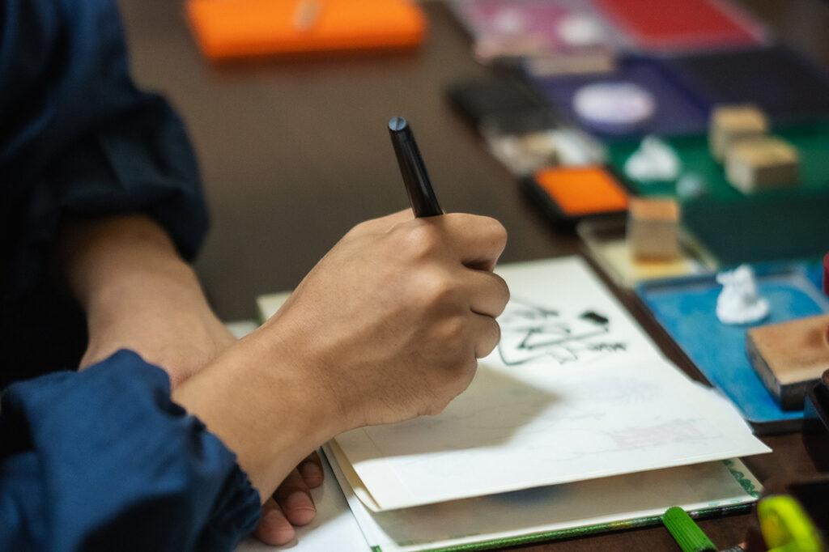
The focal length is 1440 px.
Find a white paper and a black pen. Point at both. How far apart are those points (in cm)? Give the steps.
White paper: at (551, 404), depth ≈ 52.2 cm
Black pen: at (413, 169), depth ≈ 49.1 cm
Difference in the image plane ≈ 9.7 cm
Depth difference = 52.2 − 49.1 = 3.1 cm
Total distance = √(difference in the image plane² + depth difference²) = √(9.7² + 3.1²) = 10.2 cm
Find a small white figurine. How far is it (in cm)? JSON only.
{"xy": [739, 298], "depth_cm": 58.3}
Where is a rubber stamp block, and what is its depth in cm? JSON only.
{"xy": [762, 164], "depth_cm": 69.1}
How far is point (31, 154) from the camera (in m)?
0.582
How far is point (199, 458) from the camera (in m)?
0.453
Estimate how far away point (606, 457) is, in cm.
49.2
